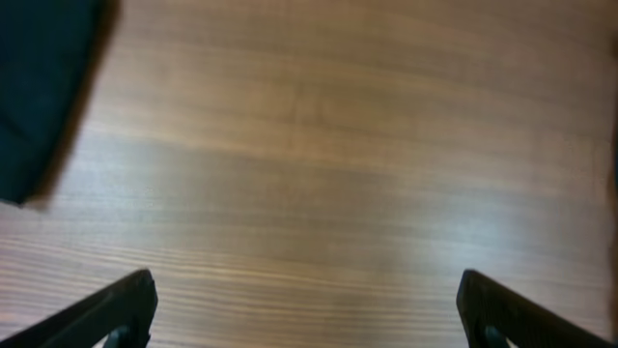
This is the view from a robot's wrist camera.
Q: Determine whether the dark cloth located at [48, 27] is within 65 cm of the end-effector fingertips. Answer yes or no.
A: yes
